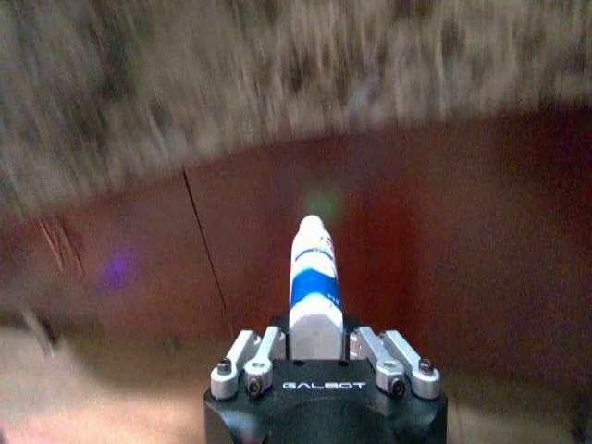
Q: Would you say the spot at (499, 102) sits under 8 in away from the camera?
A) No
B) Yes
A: A
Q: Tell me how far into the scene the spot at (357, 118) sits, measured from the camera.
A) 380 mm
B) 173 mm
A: A
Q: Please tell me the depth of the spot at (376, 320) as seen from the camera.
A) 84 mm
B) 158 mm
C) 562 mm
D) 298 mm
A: C
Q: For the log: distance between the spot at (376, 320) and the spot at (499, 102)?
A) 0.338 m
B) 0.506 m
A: A
